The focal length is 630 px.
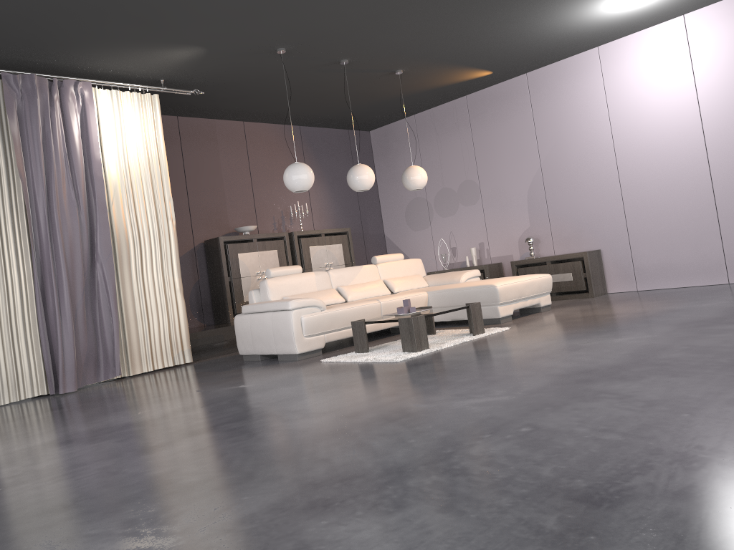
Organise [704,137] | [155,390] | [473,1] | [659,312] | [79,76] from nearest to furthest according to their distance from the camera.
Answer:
[155,390] → [659,312] → [473,1] → [79,76] → [704,137]

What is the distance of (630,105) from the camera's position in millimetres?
7492

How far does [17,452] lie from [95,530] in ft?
5.55

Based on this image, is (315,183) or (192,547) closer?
(192,547)

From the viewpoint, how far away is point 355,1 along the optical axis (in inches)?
215

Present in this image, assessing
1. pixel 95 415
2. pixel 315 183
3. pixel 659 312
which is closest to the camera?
pixel 95 415

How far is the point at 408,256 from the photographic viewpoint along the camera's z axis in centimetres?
1014

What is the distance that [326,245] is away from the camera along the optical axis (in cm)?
904

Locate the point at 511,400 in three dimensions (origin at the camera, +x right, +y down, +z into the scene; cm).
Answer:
(66, 72, 290)

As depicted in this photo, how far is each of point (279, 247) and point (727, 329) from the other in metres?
5.67

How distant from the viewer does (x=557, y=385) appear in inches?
121

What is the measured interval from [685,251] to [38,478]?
266 inches

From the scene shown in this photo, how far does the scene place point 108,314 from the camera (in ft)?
19.4

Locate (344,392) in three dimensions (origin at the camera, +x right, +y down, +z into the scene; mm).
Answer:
(-132, 868, 3711)

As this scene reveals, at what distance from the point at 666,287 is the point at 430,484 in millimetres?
6309

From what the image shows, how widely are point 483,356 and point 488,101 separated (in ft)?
17.9

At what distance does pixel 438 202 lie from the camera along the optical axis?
379 inches

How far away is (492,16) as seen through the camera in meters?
6.25

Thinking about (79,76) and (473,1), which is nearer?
(473,1)

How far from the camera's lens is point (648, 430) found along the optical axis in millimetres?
2180

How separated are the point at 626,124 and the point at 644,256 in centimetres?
158

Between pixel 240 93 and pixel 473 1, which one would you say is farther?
pixel 240 93

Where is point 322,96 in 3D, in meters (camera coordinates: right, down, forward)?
(-0.58, -1.89, 8.15)
